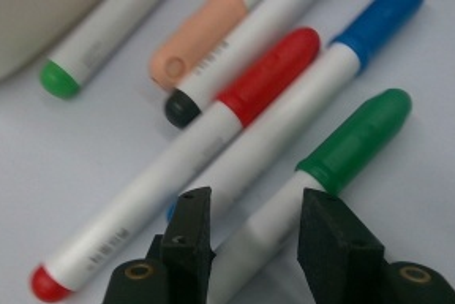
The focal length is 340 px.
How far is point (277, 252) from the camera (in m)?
0.118
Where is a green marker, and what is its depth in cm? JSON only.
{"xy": [340, 157], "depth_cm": 11.5}
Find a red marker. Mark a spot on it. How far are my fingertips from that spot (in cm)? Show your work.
Where the fingertips would meet: at (249, 210), depth ≈ 11.2 cm
Red marker: at (75, 265), depth ≈ 11.3 cm
Forward = object depth − fingertip depth = 11.3 − 11.2 = 0.1 cm
Right of the fingertips ≈ -5.7 cm
Down from the fingertips ≈ 1.8 cm
Total distance = √(forward² + right² + down²) = √(0.1² + (-5.7)² + 1.8²) = 6.0 cm
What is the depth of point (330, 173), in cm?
11.4
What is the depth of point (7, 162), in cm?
14.1
